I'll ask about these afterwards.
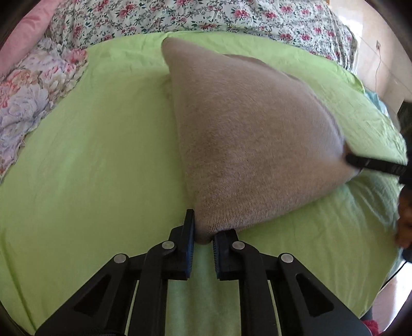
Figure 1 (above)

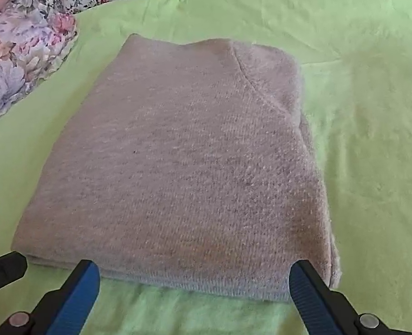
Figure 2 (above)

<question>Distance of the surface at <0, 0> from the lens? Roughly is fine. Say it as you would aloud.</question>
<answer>Forty-seven centimetres</answer>
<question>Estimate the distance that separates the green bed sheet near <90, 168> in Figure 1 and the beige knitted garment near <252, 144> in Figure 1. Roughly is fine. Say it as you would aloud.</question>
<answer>Seventeen centimetres</answer>
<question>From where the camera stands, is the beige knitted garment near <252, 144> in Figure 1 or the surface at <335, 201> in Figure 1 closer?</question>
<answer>The beige knitted garment near <252, 144> in Figure 1</answer>
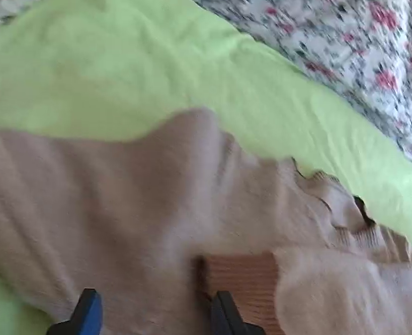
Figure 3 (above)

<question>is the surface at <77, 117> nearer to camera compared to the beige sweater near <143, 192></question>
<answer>No</answer>
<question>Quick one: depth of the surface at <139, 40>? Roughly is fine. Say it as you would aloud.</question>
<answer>Thirty-two centimetres</answer>
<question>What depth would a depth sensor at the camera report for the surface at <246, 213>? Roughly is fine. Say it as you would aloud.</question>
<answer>Twenty-four centimetres</answer>
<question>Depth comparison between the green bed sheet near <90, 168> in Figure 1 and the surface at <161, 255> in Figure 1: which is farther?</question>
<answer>The green bed sheet near <90, 168> in Figure 1</answer>
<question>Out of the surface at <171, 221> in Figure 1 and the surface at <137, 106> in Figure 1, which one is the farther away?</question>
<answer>The surface at <137, 106> in Figure 1</answer>
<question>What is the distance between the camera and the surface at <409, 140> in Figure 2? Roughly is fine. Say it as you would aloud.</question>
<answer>Twenty centimetres</answer>
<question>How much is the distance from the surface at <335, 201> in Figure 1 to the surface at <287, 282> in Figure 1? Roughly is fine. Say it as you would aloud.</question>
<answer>Fifteen centimetres</answer>
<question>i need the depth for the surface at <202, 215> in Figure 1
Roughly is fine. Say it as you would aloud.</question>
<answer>Ten centimetres</answer>
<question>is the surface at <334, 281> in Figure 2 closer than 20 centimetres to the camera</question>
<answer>Yes</answer>
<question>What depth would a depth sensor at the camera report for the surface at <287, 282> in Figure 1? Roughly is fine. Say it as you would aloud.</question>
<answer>Five centimetres</answer>
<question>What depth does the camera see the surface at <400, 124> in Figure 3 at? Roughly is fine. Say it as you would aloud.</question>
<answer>Forty-six centimetres</answer>
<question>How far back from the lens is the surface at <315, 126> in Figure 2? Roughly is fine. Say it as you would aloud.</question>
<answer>Twenty-six centimetres</answer>
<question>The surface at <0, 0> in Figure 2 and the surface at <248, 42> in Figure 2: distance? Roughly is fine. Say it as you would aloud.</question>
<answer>Sixty-three centimetres</answer>
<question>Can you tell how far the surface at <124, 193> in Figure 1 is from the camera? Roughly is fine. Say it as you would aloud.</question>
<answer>Thirteen centimetres</answer>
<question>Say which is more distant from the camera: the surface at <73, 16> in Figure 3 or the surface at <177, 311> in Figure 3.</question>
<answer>The surface at <73, 16> in Figure 3</answer>
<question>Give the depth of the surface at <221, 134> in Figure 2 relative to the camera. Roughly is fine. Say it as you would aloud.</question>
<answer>Eighteen centimetres</answer>
